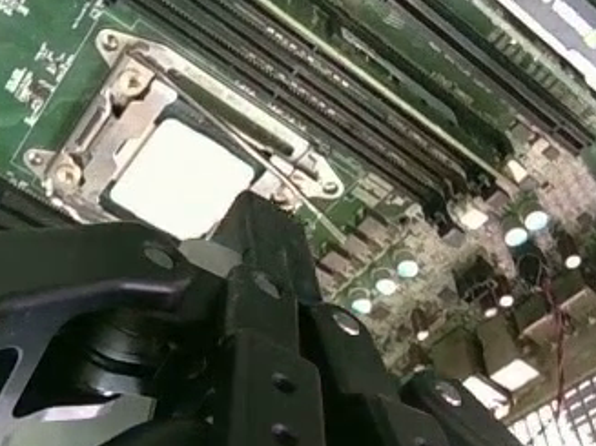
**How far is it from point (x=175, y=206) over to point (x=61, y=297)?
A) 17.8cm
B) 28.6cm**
A

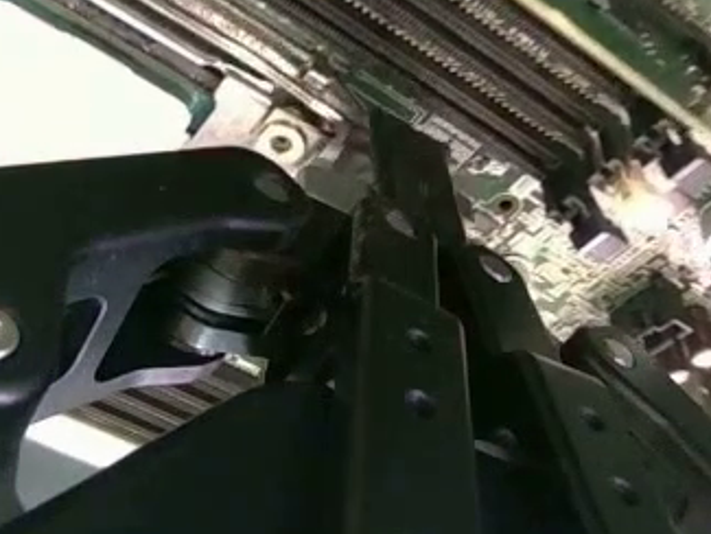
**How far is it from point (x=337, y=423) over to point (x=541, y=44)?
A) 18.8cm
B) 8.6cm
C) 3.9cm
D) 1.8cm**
B

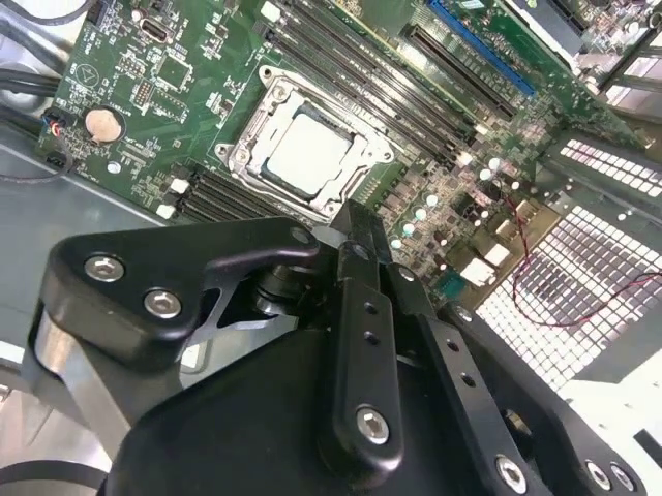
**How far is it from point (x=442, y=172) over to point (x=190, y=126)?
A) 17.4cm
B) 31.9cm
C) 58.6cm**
A

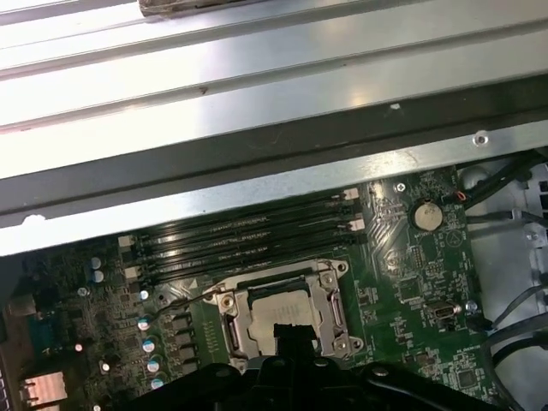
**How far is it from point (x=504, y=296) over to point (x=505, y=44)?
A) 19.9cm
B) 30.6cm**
A

